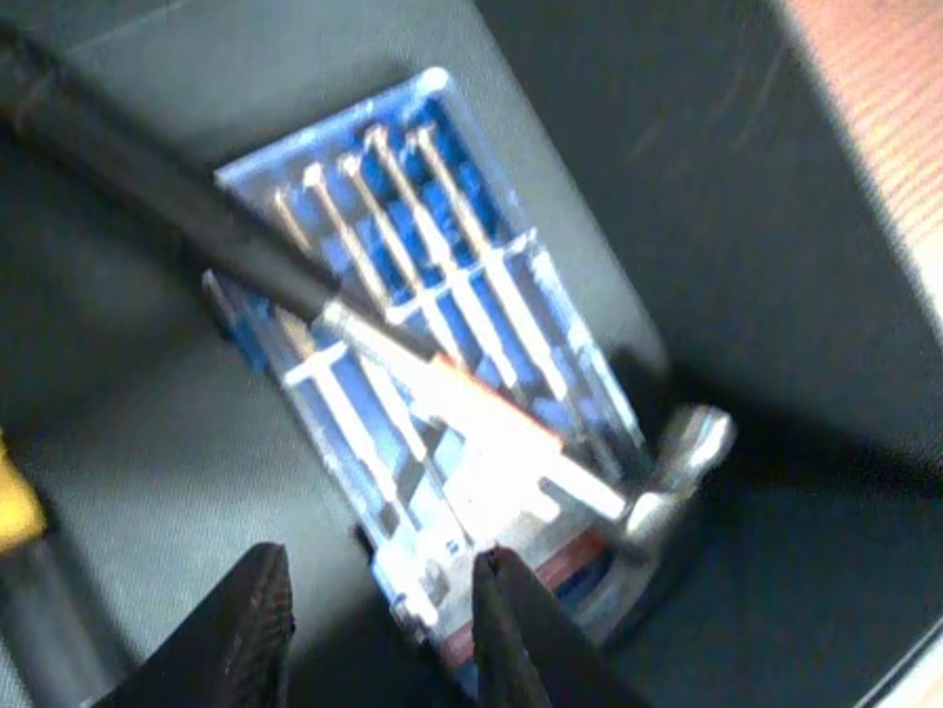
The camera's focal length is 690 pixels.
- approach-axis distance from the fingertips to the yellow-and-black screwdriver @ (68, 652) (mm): 24
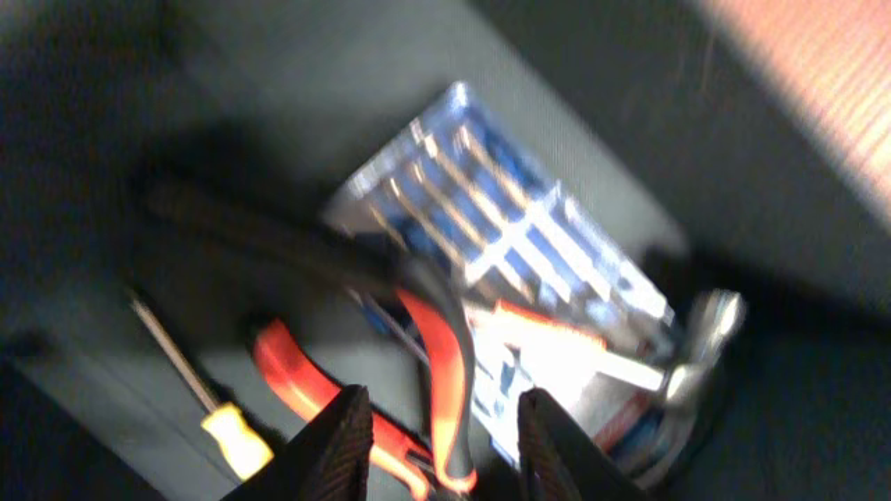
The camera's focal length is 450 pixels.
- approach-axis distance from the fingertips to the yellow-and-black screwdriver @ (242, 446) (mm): 30
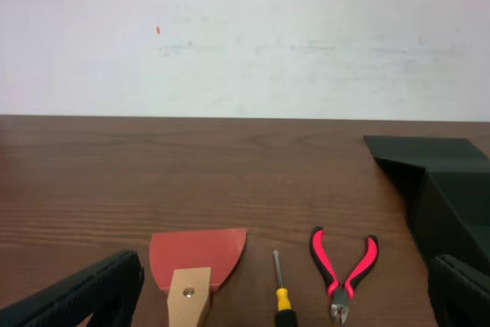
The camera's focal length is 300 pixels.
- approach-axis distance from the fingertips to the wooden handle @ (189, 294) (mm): 109
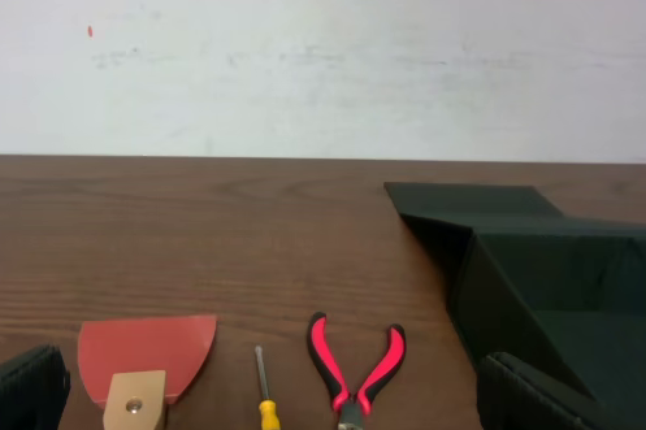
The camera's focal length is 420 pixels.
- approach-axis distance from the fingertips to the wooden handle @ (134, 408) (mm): 110
